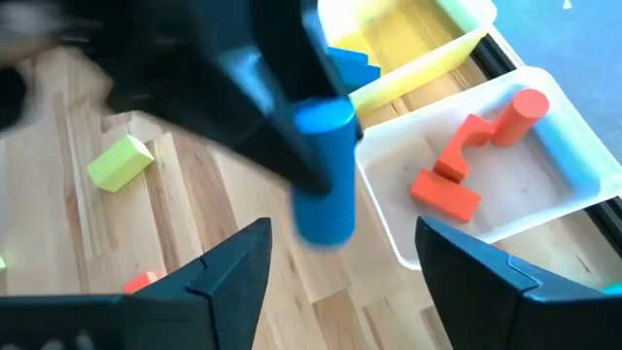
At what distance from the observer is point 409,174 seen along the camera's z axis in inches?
13.11

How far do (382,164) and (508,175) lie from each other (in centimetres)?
12.7

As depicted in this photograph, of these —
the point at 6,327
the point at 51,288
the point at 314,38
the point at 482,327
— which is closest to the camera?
the point at 6,327

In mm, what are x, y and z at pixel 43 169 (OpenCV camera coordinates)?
(-347, -8, 394)

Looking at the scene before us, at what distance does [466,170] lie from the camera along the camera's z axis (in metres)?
0.295

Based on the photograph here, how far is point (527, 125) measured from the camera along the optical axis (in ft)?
0.933

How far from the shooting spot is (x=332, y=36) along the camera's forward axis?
38.8cm

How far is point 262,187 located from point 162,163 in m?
0.130

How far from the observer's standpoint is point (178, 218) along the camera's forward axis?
0.350 m

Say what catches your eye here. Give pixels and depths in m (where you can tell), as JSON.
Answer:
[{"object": "clear bin", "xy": [583, 180]}, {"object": "yellow bin", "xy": [418, 44], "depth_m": 0.377}, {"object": "blue cylinder block", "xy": [330, 212]}]

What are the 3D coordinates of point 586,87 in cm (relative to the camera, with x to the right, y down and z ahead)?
(28.2, -9.3, 32.5)

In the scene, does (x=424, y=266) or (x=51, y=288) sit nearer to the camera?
(x=424, y=266)

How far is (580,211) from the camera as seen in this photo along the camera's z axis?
299mm

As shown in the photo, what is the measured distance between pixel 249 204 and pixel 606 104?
382 millimetres

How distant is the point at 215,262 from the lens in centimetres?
7.1

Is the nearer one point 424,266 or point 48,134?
point 424,266

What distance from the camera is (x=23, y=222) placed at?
1.227 ft

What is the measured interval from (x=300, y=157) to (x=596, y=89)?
0.373 metres
